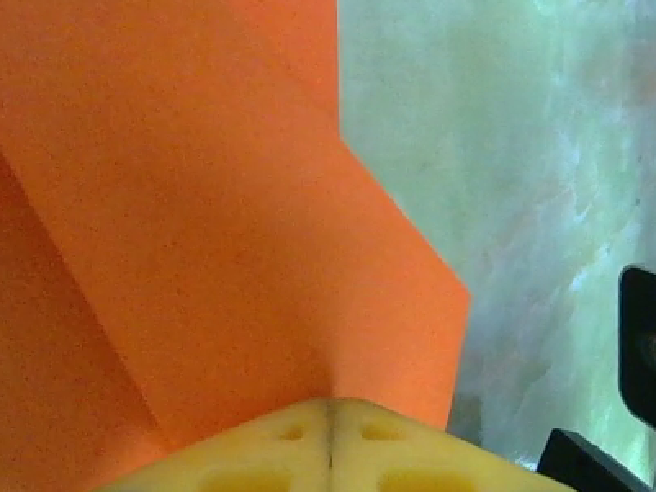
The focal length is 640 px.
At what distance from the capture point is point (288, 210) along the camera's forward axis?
7.7cm

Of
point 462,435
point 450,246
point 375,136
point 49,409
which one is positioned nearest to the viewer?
point 49,409

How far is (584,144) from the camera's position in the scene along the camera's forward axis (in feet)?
0.697

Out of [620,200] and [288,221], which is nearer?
[288,221]

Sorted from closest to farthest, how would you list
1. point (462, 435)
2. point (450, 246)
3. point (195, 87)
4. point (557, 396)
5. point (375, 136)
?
point (195, 87), point (375, 136), point (450, 246), point (462, 435), point (557, 396)

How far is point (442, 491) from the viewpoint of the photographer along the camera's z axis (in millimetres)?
74

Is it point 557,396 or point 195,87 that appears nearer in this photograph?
point 195,87

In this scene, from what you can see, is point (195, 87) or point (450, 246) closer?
point (195, 87)

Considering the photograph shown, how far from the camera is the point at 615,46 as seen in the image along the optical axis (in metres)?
0.219

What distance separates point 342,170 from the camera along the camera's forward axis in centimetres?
8.1

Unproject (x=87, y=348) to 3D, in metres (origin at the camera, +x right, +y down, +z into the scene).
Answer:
(-0.034, 0.014, 0.091)

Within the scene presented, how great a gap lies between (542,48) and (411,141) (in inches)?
2.62

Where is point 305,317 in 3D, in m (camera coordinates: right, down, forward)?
(-0.003, 0.009, 0.083)

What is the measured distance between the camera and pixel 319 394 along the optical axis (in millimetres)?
90

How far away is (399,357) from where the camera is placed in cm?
10.3

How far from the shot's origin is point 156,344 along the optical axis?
0.246ft

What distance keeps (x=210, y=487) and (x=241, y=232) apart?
28 mm

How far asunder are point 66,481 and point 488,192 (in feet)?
0.394

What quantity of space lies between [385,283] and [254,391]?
0.025 metres

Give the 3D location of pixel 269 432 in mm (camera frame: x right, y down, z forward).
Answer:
(-7, 23, 82)

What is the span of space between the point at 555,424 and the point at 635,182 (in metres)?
0.102

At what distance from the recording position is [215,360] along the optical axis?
0.259 feet

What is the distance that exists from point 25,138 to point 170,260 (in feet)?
0.064
